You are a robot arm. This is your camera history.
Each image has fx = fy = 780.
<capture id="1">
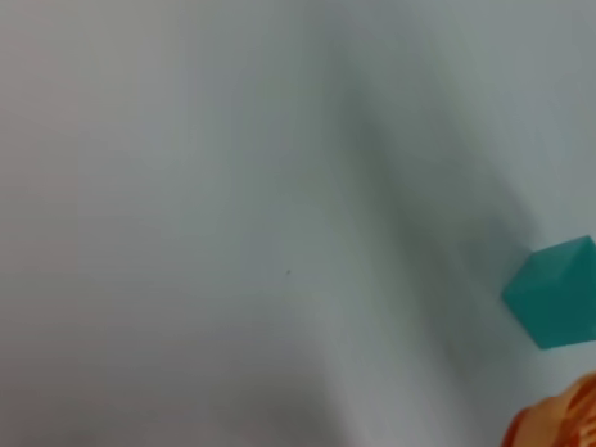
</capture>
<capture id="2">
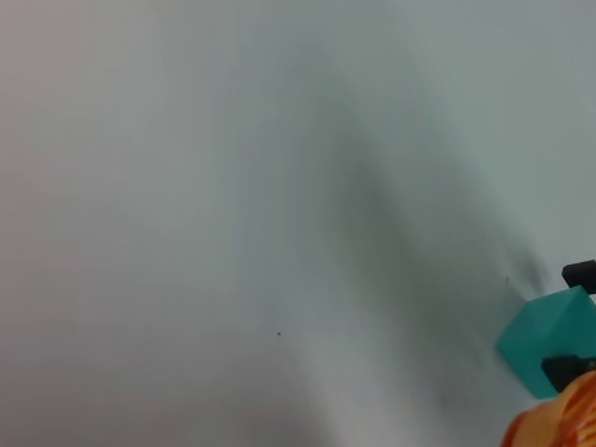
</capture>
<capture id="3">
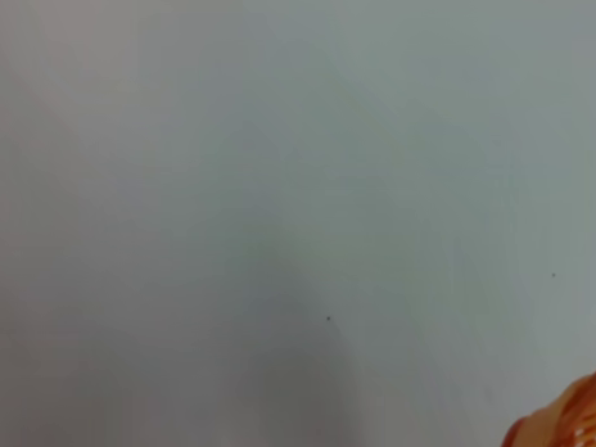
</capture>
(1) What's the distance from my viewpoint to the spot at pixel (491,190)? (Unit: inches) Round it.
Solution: 14 inches.
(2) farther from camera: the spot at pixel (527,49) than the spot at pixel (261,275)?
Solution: Yes.
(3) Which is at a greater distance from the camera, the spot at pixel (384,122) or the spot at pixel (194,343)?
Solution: The spot at pixel (384,122).
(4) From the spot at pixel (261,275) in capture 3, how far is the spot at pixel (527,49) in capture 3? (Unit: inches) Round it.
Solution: 7 inches.
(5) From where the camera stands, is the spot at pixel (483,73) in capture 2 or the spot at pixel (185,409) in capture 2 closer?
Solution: The spot at pixel (185,409) in capture 2.
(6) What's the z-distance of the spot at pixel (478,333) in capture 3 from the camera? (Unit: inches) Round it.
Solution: 14 inches.
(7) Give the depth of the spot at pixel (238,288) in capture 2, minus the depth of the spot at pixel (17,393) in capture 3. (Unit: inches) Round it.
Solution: 2 inches.
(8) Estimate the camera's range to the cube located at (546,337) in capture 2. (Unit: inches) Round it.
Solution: 14 inches.
